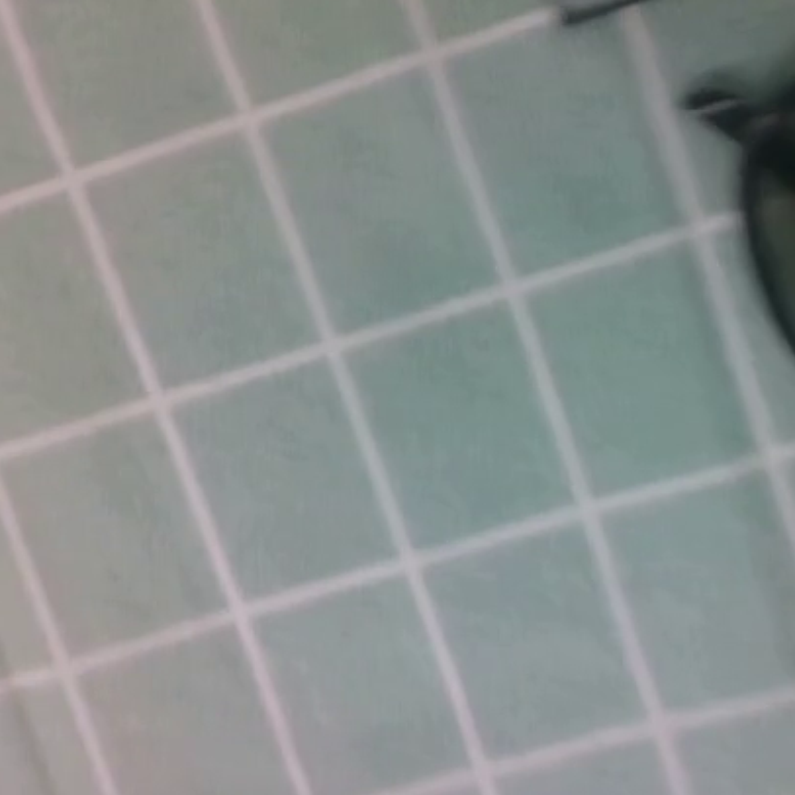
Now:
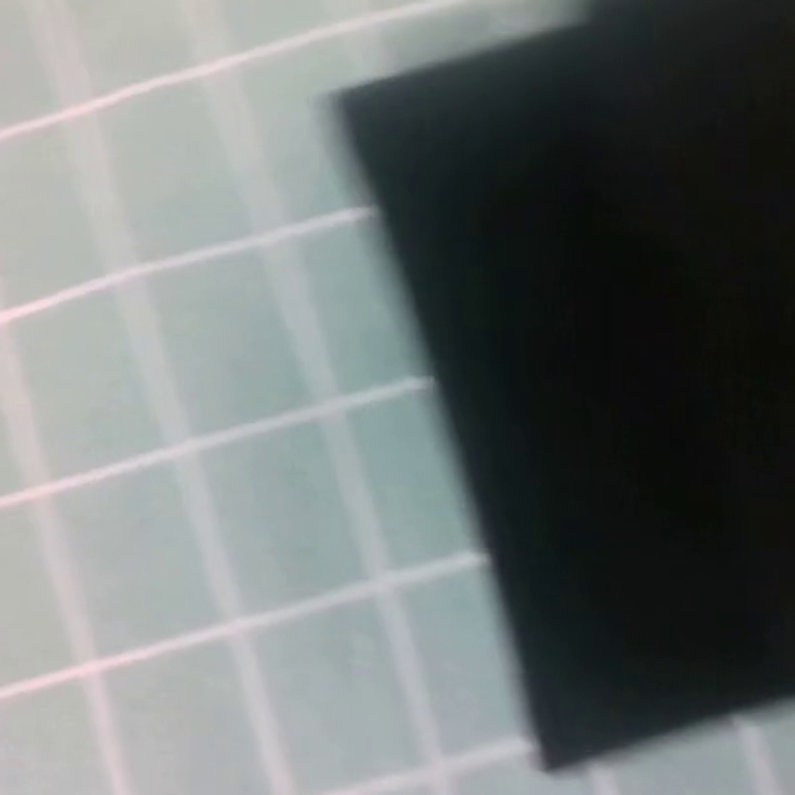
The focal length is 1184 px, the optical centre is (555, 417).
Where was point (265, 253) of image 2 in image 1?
out of view
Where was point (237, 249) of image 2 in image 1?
out of view
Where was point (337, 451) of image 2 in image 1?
out of view
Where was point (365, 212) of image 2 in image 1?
out of view
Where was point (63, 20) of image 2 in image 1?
out of view
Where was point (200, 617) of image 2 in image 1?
out of view
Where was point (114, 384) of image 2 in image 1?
out of view
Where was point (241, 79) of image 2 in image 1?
out of view
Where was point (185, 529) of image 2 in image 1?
out of view
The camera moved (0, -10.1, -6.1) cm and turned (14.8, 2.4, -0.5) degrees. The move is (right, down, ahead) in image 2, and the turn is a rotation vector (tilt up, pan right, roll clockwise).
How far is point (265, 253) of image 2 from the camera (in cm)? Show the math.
In image 1: out of view, so can't triangulate
Depth ≈ 32.9 cm
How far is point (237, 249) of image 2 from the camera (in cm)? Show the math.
In image 1: out of view, so can't triangulate
Depth ≈ 33.0 cm
